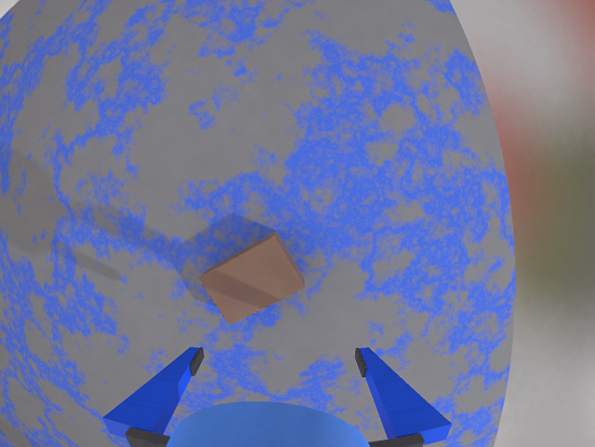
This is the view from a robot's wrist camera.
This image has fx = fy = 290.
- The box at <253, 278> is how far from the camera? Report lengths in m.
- Around 0.19 metres.
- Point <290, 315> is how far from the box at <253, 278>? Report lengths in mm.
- Around 50 millimetres.
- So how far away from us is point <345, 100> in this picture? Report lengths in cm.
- Around 19 centimetres.
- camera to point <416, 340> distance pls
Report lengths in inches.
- Around 9 inches.
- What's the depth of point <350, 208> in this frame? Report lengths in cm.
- Around 21 centimetres.
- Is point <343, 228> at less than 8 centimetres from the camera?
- No.
